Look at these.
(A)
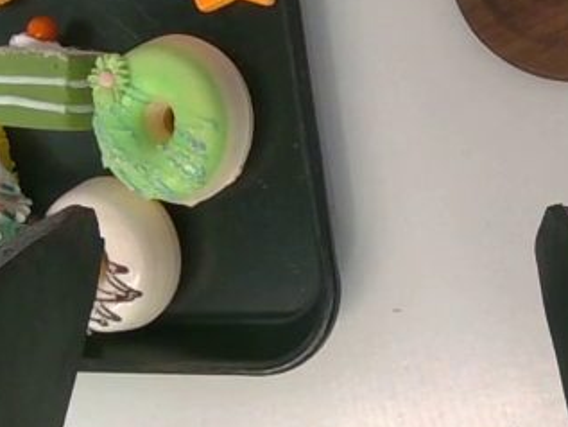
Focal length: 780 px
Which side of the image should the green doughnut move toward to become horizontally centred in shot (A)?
right

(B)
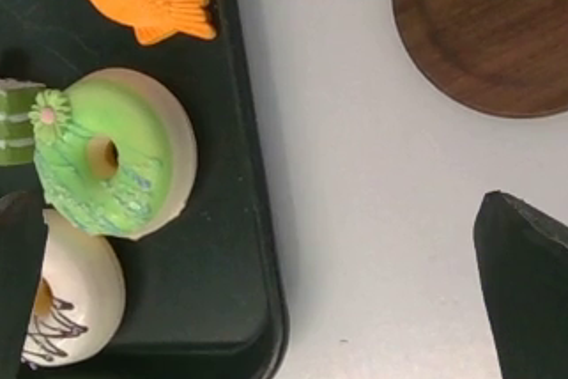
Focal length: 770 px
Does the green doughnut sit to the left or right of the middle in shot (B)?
left

